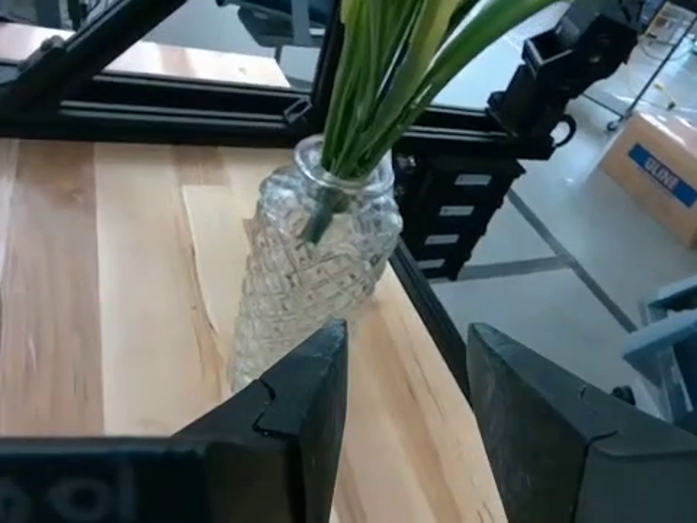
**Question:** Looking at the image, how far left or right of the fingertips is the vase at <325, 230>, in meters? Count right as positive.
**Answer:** -0.026

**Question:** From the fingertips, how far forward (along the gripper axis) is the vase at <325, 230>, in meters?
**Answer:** 0.055

